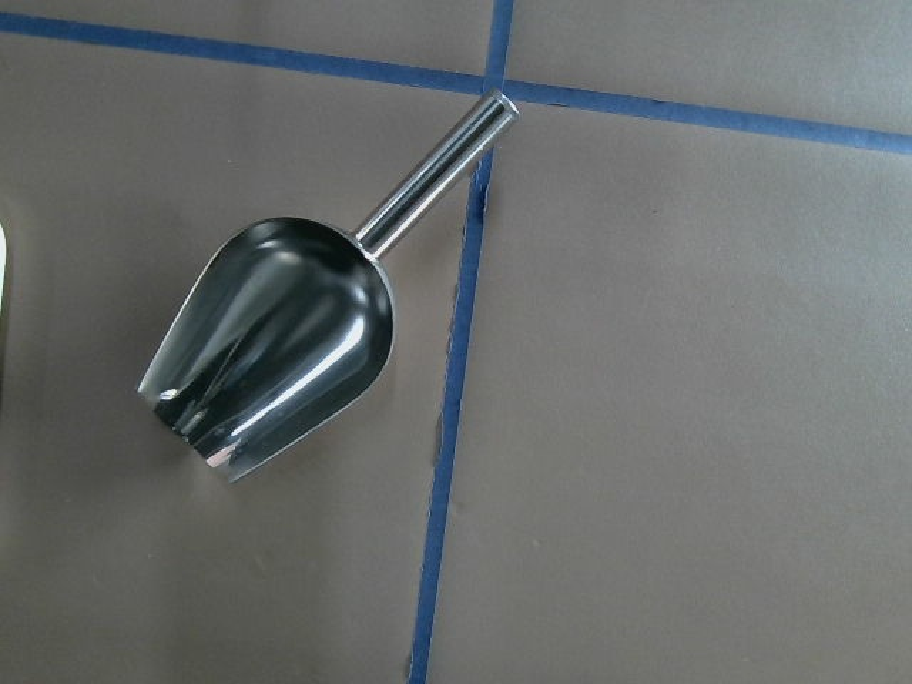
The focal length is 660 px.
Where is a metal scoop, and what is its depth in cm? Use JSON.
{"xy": [280, 335], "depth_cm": 32.5}
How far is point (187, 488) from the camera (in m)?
0.361
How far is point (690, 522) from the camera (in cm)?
37.1
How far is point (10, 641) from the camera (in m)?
0.363
